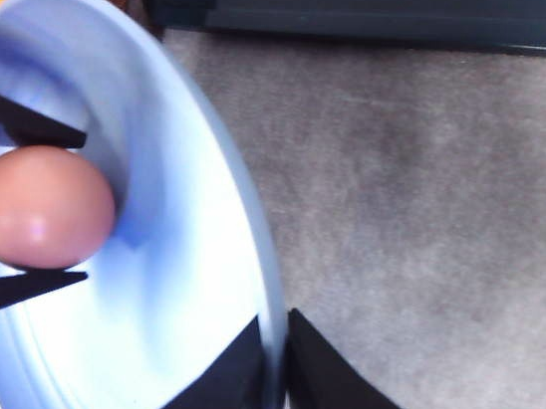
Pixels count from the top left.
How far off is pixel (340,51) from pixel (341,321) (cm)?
about 12.5 cm

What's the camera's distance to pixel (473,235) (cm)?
about 17.2 cm

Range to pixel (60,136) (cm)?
about 15.5 cm

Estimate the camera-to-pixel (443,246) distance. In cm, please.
about 17.8 cm

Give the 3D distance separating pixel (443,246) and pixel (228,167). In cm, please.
about 11.9 cm

